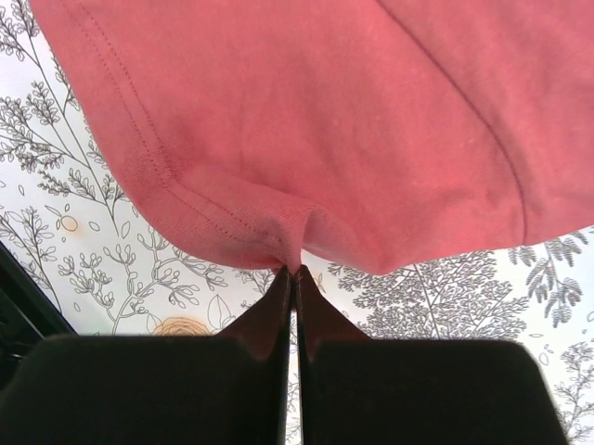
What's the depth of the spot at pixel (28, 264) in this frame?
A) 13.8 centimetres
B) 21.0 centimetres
B) 21.0 centimetres

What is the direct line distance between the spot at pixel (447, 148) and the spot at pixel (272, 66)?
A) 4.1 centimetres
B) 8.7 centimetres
B) 8.7 centimetres

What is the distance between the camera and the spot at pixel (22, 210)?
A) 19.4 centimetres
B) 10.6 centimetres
A) 19.4 centimetres

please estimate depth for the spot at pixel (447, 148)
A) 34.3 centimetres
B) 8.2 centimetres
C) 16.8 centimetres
C) 16.8 centimetres

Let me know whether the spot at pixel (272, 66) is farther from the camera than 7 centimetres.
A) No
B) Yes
B) Yes

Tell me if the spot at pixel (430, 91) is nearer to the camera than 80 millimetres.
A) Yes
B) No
B) No

